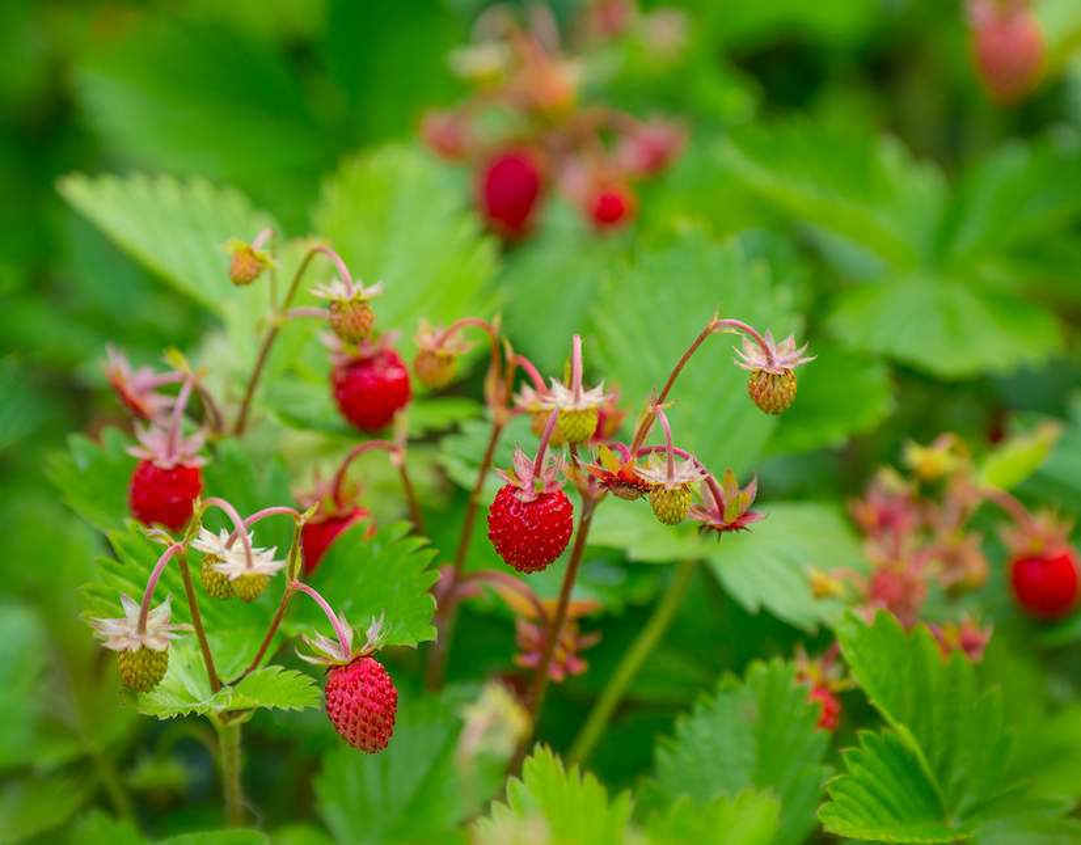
<question>Pick the nearer of the spot at 279,516 and the trifoliate leaf at 946,326. Answer in a sentence.</question>
<answer>It looks like the spot at 279,516 is nearer.</answer>
<question>Compute the norm of the vector from the serrated green leaf at 670,332 to the trifoliate leaf at 946,326. Tell me briefly.</question>
<answer>About 7.2 centimeters.</answer>
<question>Distance, the strawberry leaf at 406,239 to the curved stem at 456,567? Answer in a sentence.</question>
<answer>It comes to 7.0 centimeters.</answer>
<question>Would you say the red strawberry fruit at 530,516 is behind the curved stem at 456,567, depth-wise, from the camera's view?</question>
<answer>no</answer>
<question>Taking the strawberry leaf at 406,239 as the closer one, how much farther is the spot at 174,135? Answer in a sentence.</question>
<answer>The spot at 174,135 is 9.1 centimeters farther back.</answer>
<question>farther from camera: the serrated green leaf at 670,332 or the spot at 570,283? Answer in a sentence.</question>
<answer>The spot at 570,283 lies farther out.</answer>
<question>Measure how far the red strawberry fruit at 530,516 and the spot at 174,135 are from each other. Answer in a sentence.</question>
<answer>It's about 20.2 centimeters.</answer>
<question>Say the depth of the spot at 455,271. Tell me briefly.</question>
<answer>Maybe 24.4 centimeters.</answer>
